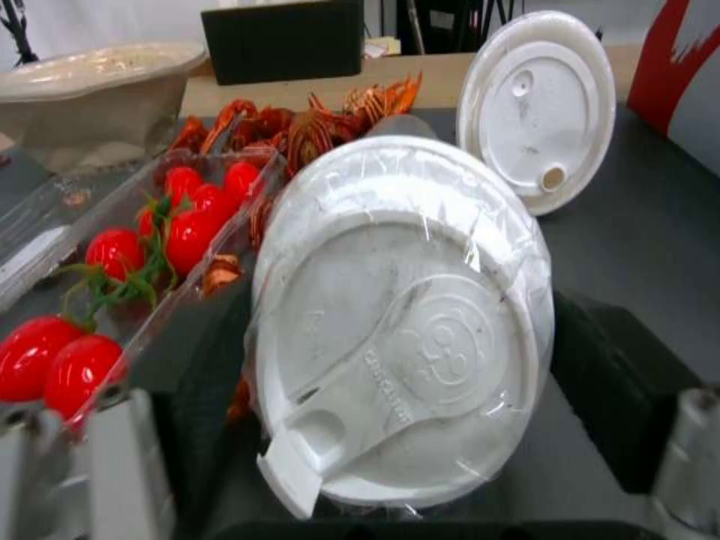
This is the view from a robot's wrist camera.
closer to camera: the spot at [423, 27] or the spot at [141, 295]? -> The spot at [141, 295]
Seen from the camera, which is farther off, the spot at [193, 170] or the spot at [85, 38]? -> The spot at [85, 38]
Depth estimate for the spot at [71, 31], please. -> 0.684m
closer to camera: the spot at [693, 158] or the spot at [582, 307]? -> The spot at [582, 307]
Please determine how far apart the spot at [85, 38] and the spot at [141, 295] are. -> 0.721m
